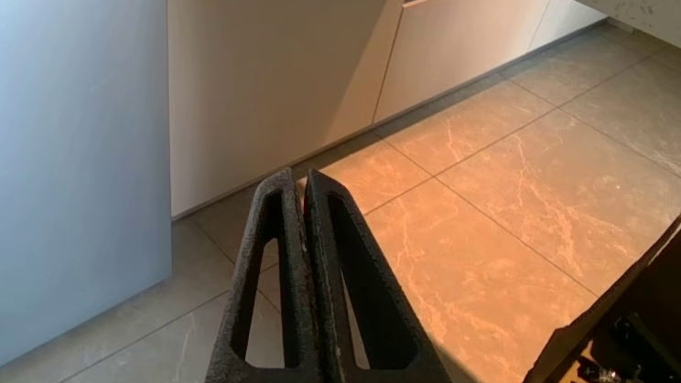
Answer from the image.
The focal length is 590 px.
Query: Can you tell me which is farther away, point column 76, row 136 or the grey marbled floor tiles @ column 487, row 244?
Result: the grey marbled floor tiles @ column 487, row 244
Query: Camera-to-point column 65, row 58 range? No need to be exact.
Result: about 700 mm
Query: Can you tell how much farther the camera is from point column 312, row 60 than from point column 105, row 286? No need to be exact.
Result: about 181 mm
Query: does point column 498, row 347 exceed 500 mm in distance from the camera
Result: yes
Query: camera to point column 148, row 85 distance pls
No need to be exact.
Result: about 823 mm
